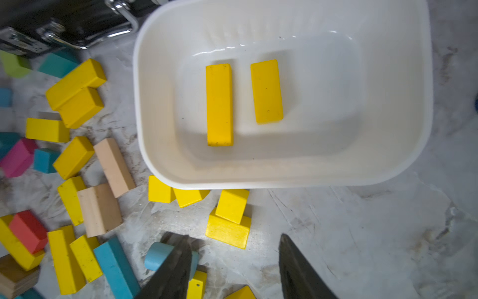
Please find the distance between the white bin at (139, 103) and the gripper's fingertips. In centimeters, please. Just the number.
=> 14.5
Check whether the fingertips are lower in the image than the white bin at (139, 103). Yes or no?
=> Yes
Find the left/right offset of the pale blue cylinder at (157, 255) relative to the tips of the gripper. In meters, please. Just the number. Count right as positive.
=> -0.098
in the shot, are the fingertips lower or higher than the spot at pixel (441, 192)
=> Lower
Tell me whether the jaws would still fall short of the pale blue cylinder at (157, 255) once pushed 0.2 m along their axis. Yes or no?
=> No
